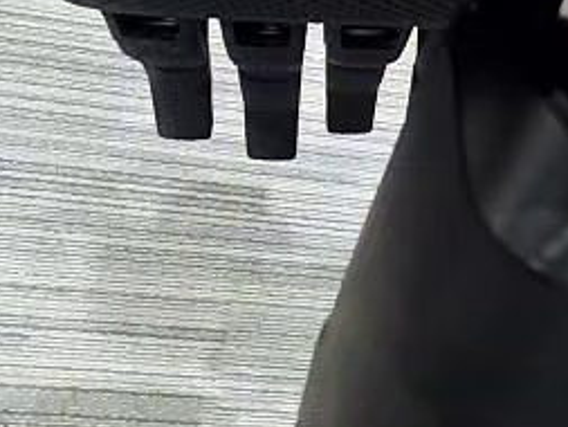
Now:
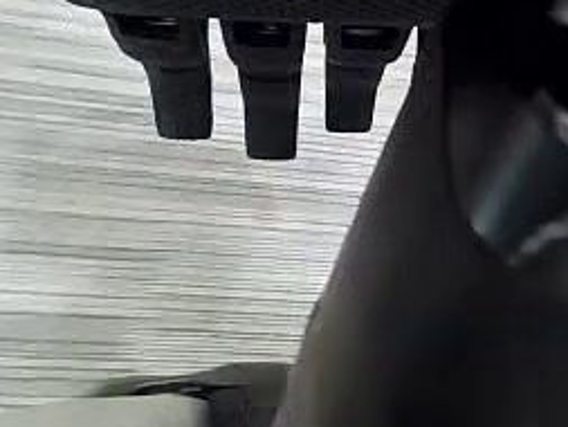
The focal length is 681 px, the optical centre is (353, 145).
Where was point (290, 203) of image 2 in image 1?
hidden
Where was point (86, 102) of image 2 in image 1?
[163, 186]
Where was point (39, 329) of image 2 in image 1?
[112, 410]
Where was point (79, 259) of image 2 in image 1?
[152, 340]
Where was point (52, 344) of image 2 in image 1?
[125, 426]
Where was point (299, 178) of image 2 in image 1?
hidden
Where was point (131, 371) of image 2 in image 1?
out of view
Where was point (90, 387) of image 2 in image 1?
out of view
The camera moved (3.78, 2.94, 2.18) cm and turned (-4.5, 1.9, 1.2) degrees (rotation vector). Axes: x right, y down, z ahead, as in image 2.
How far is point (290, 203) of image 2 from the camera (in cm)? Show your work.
Same point in image 1: hidden, so can't triangulate
Depth by eye ≈ 59.0 cm
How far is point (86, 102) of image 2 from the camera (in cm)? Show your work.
Same point in image 1: (163, 186)
Lens distortion: small
With the camera's turn undone = (163, 186) rotated by (4.5, -1.9, -1.2) degrees = (139, 137)
Disparity in x = 139 - 86 = 53 px
Pixels from centre = 139 - 353 = -214 px
Depth = (focal length * move right - pixels from centre * move ahead) / disparity = (681 * 3.78 - (-214) * 2.18) / 53 = (2574.18 - (-466.52)) / 53 = 3040.7 / 53 = 57.4 cm
